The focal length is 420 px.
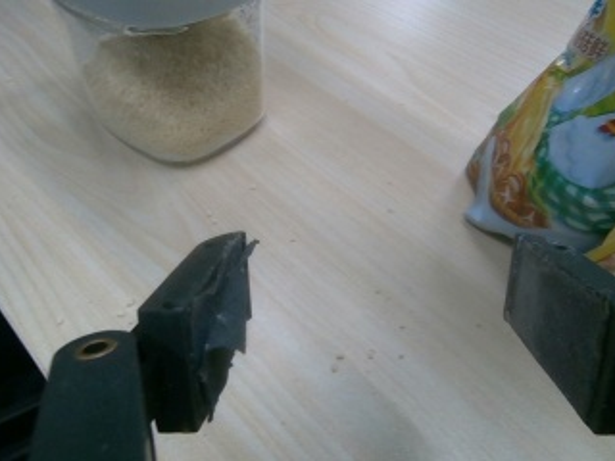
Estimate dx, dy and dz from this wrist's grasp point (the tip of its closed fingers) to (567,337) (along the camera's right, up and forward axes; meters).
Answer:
(0.032, -0.014, -0.037)

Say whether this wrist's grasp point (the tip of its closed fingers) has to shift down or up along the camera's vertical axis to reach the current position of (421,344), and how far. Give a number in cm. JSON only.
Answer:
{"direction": "down", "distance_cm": 3.8}

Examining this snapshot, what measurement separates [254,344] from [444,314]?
0.077 m

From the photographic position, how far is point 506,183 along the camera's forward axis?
0.153 m

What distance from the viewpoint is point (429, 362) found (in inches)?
6.07

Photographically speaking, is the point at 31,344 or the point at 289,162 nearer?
the point at 31,344

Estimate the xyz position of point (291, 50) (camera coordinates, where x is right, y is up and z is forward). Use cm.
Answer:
(-1.0, 12.1, 28.2)

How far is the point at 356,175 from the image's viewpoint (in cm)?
21.3

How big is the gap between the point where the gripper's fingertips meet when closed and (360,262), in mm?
70

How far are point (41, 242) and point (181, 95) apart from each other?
0.274ft

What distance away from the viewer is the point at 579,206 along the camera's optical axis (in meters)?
0.124

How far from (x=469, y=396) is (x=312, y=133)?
0.499 ft

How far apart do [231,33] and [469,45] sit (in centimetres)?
21.6

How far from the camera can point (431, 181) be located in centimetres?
21.4

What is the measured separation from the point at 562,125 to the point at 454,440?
113 mm

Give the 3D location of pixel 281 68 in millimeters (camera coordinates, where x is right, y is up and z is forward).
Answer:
(-16, 104, 268)

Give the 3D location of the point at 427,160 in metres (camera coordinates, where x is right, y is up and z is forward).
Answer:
(0.066, 0.038, 0.224)

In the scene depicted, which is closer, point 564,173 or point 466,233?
point 564,173

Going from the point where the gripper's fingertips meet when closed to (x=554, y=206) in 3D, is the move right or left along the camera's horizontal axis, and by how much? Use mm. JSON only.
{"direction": "right", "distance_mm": 65}

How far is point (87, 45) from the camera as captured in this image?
17.2cm

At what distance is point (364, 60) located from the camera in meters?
0.282

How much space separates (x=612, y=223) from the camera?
0.395 feet

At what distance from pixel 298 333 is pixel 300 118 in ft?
0.426

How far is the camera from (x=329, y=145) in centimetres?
22.6
